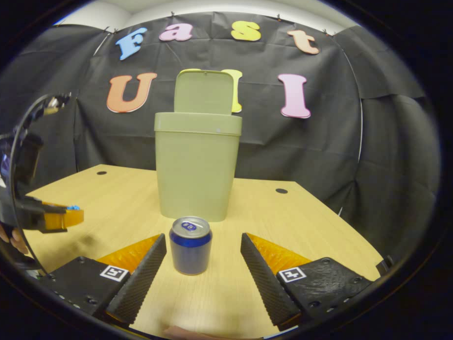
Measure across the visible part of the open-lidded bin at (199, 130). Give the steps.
Physical size ≈ 18.9 cm
Edge pixels: (155, 141), (237, 148)
Size in the image = sqrt((237 - 155)^2 + (148 - 141)^2) = 82 px
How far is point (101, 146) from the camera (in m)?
0.813
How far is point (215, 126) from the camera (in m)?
0.320
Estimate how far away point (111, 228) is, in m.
0.305
